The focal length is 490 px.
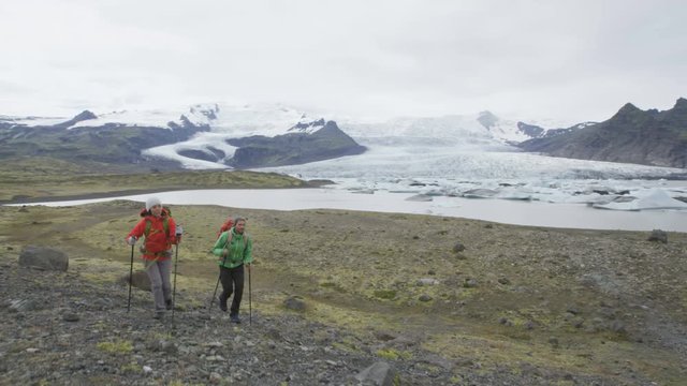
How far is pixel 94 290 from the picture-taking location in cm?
1407

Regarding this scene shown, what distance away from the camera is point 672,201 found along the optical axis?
215 feet

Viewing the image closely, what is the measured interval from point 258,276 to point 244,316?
9.42 meters

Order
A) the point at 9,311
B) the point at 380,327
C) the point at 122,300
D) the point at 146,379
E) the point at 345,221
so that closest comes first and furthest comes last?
the point at 146,379 < the point at 9,311 < the point at 122,300 < the point at 380,327 < the point at 345,221

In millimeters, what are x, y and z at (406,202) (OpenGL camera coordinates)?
(9912, -1440, -77500)

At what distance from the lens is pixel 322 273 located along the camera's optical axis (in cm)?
2330

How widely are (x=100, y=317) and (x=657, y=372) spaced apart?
46.7 ft

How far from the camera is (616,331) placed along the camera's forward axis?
16.4 m

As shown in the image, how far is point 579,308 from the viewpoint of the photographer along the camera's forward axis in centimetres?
1830

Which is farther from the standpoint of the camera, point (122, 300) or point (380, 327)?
point (380, 327)

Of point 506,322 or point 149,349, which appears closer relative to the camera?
point 149,349

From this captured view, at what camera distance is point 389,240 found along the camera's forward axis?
29.3m

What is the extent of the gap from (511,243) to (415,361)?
16914 mm

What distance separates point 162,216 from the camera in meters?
11.7

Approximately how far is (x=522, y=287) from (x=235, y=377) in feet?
49.1

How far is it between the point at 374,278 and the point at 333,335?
882 centimetres

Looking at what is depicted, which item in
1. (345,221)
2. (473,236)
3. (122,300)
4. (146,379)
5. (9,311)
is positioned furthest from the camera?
(345,221)

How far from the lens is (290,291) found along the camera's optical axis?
20.9 meters

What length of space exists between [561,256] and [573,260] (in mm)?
669

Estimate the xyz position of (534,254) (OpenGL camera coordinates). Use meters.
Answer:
(9.56, -3.10, -24.64)

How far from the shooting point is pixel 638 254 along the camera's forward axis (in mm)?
24000

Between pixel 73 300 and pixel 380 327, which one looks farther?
pixel 380 327

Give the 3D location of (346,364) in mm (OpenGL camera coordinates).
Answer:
(58, -3724, -10680)
